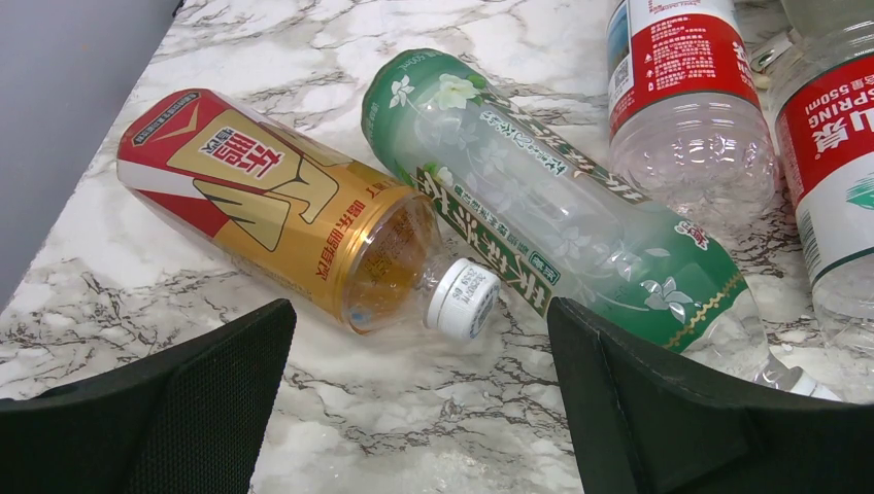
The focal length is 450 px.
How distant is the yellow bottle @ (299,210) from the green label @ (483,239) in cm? 7.3 cm
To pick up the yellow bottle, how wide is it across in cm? 5.7 cm
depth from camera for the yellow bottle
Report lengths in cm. 16.9 cm
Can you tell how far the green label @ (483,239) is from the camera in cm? 18.2 cm
